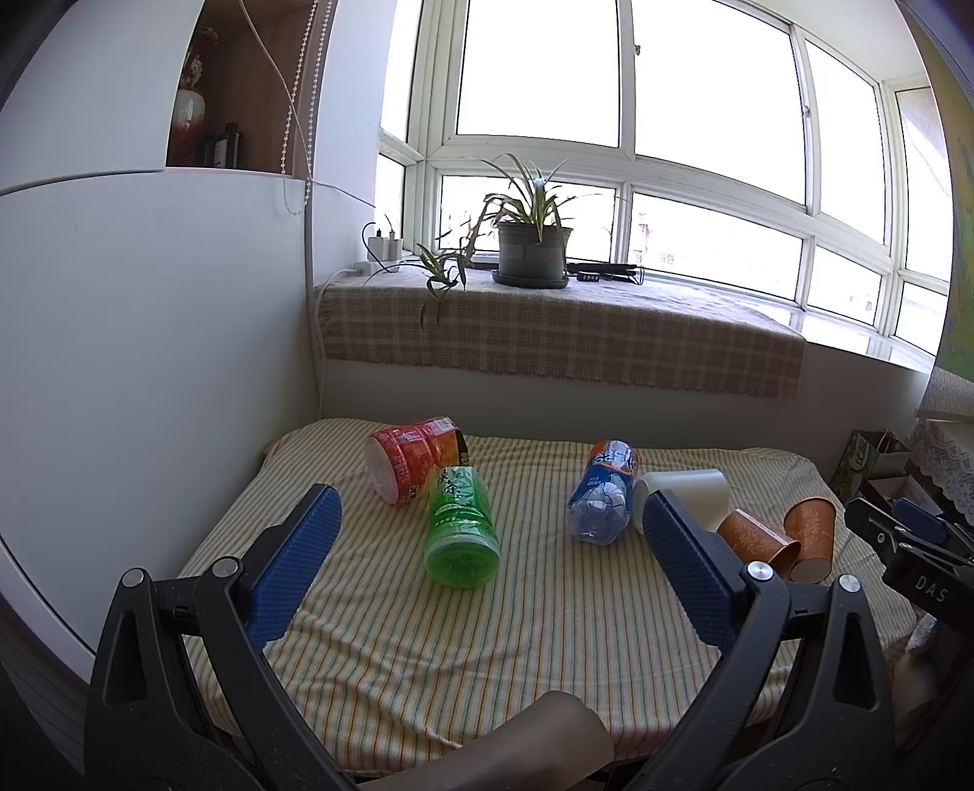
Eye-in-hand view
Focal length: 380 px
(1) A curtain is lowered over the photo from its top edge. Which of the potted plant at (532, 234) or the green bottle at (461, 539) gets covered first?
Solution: the potted plant
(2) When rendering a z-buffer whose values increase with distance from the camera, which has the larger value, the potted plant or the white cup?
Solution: the potted plant
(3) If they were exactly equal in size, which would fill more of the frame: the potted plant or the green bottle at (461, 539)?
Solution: the green bottle
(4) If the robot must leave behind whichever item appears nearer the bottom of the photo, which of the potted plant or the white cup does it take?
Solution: the potted plant
